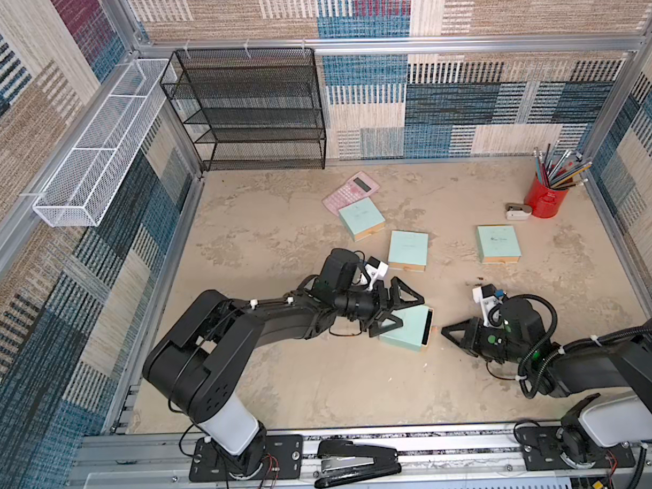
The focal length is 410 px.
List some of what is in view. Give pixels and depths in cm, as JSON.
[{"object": "pink calculator", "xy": [359, 186], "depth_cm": 114.6}, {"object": "black wire shelf rack", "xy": [232, 105], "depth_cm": 110.7}, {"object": "white tape dispenser", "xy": [514, 212], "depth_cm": 109.1}, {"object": "red pencil cup", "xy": [544, 201], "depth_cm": 103.9}, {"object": "mint jewelry box near calculator", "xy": [361, 219], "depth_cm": 105.9}, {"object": "mint jewelry box", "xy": [497, 244], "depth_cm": 100.7}]
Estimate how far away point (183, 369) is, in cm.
46.1
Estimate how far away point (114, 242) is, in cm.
87.5
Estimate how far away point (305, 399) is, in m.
0.812
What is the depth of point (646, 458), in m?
0.733
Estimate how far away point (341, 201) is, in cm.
111.8
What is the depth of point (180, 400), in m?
0.451
